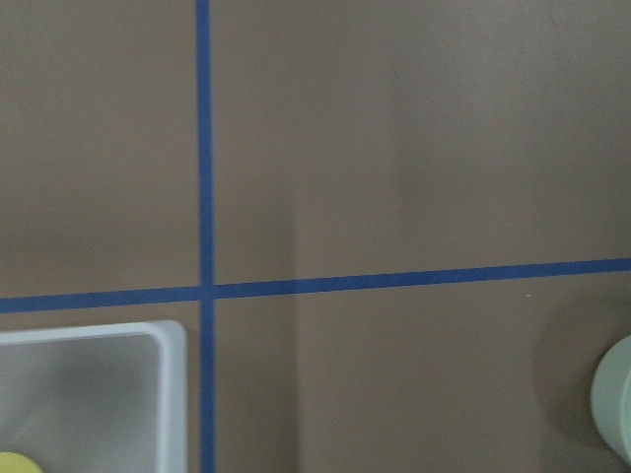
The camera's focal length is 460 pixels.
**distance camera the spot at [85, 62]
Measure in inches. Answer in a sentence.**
The camera sees the spot at [85, 62] at a depth of 12.2 in.

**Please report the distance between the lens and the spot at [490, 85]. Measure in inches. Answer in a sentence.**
The range from the camera to the spot at [490, 85] is 13.7 in.

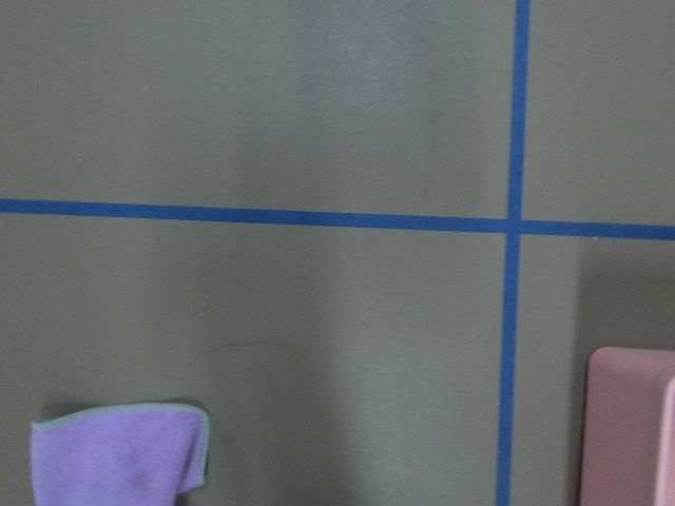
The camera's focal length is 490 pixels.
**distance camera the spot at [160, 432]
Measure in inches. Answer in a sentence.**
The camera sees the spot at [160, 432] at a depth of 13.4 in.

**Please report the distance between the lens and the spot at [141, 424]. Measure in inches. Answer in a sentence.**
The range from the camera to the spot at [141, 424] is 13.5 in.

